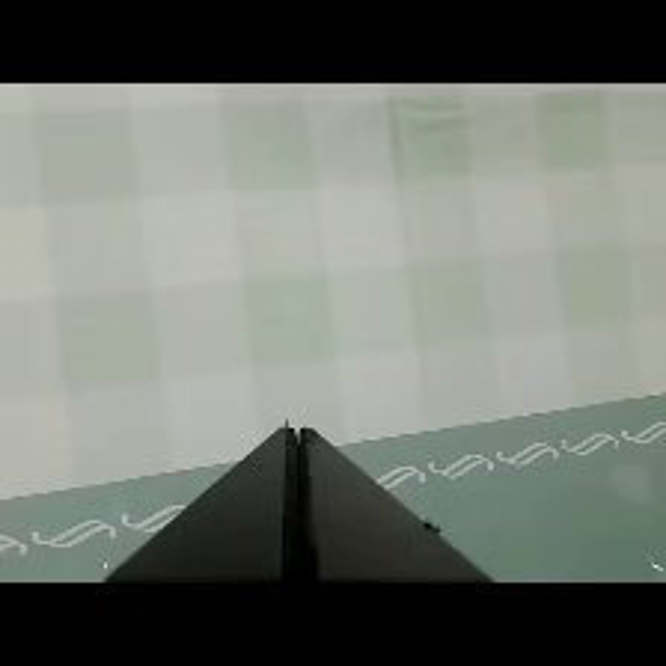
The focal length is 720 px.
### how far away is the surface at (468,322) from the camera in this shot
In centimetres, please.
Approximately 34.1 centimetres

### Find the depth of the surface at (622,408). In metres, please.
Approximately 0.358 metres

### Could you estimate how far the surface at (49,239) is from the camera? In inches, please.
Approximately 11.7 inches

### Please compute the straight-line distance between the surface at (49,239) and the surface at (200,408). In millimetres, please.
Approximately 95 millimetres

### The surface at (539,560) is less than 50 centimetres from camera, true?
Yes

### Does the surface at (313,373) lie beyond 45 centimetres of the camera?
No

